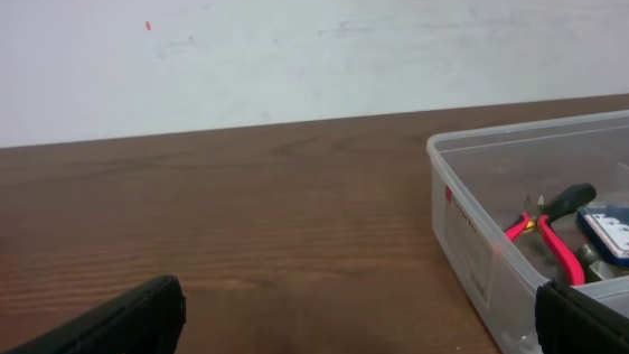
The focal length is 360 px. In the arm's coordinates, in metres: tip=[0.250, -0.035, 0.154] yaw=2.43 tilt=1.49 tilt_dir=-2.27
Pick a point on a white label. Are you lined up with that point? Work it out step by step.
White label: at (471, 249)
Spot straight below the gripper: below the image
Offset right in the image ≈ 0.075 m
Offset up in the image ≈ 0.127 m
Image right, in the arm's axes = (cos(yaw), sin(yaw)) = (cos(2.43), sin(2.43)) = (-0.757, 0.653)
Image up, in the arm's axes = (-sin(yaw), cos(yaw)) = (-0.653, -0.757)
Move = offset right × image right + offset up × image up = 0.075 × (-0.757, 0.653) + 0.127 × (-0.653, -0.757) = (-0.140, -0.047) m
Target = tip + move = (0.250, -0.035) + (-0.140, -0.047) = (0.110, -0.082) m
Distance to move = √((-0.140)² + (-0.047)²) = 0.148 m
Lined up (within 0.02 m)? 0.148 ≥ 0.02, so no
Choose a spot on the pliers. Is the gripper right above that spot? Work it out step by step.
Pliers: at (538, 215)
Spot straight below the gripper: below the image
Offset right in the image ≈ 0.161 m
Offset up in the image ≈ 0.204 m
Image right, in the arm's axes = (cos(yaw), sin(yaw)) = (cos(2.43), sin(2.43)) = (-0.757, 0.653)
Image up, in the arm's axes = (-sin(yaw), cos(yaw)) = (-0.653, -0.757)
Move = offset right × image right + offset up × image up = 0.161 × (-0.757, 0.653) + 0.204 × (-0.653, -0.757) = (-0.255, -0.049) m
Target = tip + move = (0.250, -0.035) + (-0.255, -0.049) = (-0.005, -0.084) m
Distance to move = √((-0.255)² + (-0.049)²) = 0.260 m
Lined up (within 0.02 m)? 0.260 ≥ 0.02, so no
